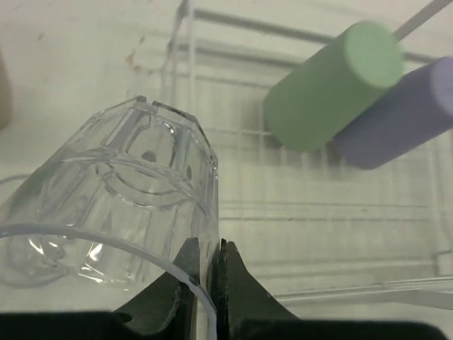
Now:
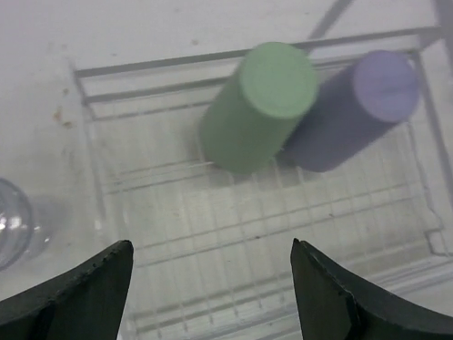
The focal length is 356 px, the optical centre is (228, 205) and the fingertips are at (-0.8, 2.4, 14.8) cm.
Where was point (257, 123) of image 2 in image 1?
[347, 88]
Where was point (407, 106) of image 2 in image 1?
out of view
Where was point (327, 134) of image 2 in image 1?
[389, 124]
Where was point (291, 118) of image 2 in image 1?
[381, 88]
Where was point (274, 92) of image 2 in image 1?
[370, 62]
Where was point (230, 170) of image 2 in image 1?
[286, 145]
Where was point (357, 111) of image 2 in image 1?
[429, 103]
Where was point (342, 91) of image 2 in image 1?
[418, 83]
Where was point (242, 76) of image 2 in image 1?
[347, 40]
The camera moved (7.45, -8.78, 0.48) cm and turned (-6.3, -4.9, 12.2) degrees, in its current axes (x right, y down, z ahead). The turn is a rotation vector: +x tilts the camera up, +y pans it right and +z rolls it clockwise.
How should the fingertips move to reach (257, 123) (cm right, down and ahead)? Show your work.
Match in image 1: (347, 88)
Lens distortion: small
With the camera's turn undone = (347, 88) rotated by (6.3, 4.9, -12.2) degrees = (354, 10)
Shift in y = 10 - 123 = -113 px
Pixels from centre = 10 - 205 = -195 px
Depth = (focal length * move down - pixels from centre * move ahead) / shift = (356 * (-8.78) - (-195) * 0.48) / (-113) = (-3125.68 - (-93.6)) / (-113) = -3032.08 / (-113) = 26.8 cm
Right of the camera = (x - centre x) * depth / focal length = (257 - 228) * 26.8 / 356 = 2.2 cm
Down from the camera = (y - centre y) * depth / focal length = (123 - 205) * 26.8 / 356 = -6.2 cm
From the fingertips = (right, down, depth) - fingertips = (2.2, -6.2, 26.8) - (-0.8, 2.4, 14.8) = (3.0, -8.6, 12.0) cm
Between the fingers? no
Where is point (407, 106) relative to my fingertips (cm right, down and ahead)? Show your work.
Match in image 1: out of view, so can't triangulate
Depth by eye ≈ 27.5 cm
Right of the camera ≈ 14.0 cm
Down from the camera ≈ -7.7 cm
From the fingertips = (right, down, depth) - fingertips = (14.0, -7.7, 27.5) - (-0.8, 2.4, 14.8) = (14.8, -10.1, 12.7) cm
Between the fingers? no
